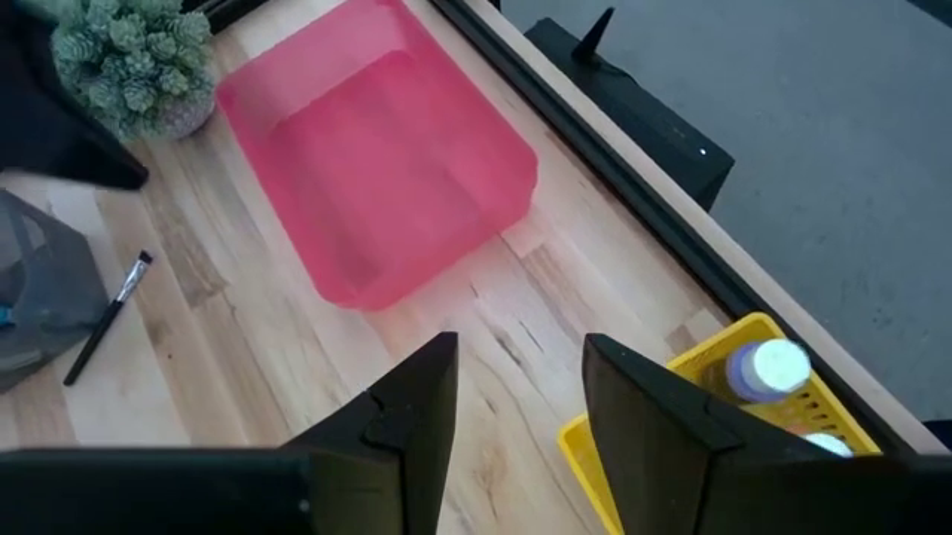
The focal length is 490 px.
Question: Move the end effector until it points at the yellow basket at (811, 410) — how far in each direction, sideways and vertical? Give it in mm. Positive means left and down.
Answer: [-200, 134]

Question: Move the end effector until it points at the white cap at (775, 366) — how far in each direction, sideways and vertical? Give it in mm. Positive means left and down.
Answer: [-145, 79]

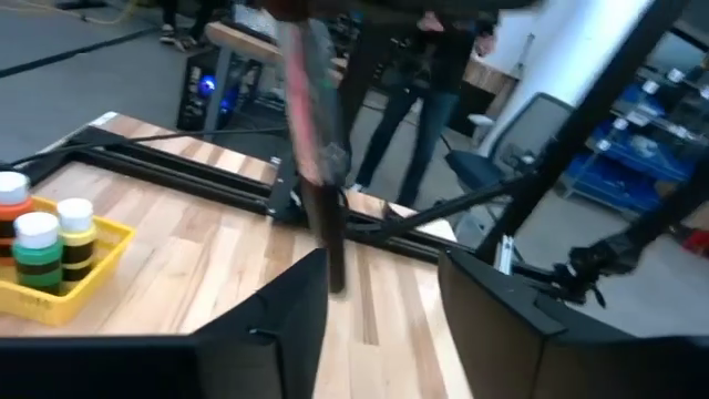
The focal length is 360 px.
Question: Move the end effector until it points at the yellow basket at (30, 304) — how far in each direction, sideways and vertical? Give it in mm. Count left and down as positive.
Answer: [307, 141]

